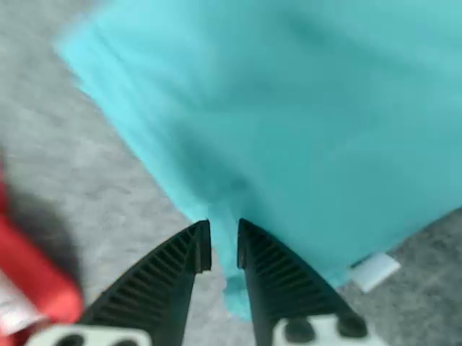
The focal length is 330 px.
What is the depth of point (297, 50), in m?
0.14
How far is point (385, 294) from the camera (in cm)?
14.7
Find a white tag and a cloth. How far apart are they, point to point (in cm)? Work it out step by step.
White tag: pixel (371, 272), depth ≈ 14.5 cm
Cloth: pixel (300, 118), depth ≈ 14.1 cm
Difference across the image ≈ 7.5 cm
Depth difference = 14.5 − 14.1 = 0.4 cm
Straight-line distance = √(difference across the image² + depth difference²) = √(7.5² + 0.4²) = 7.5 cm
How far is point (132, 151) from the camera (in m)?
0.15
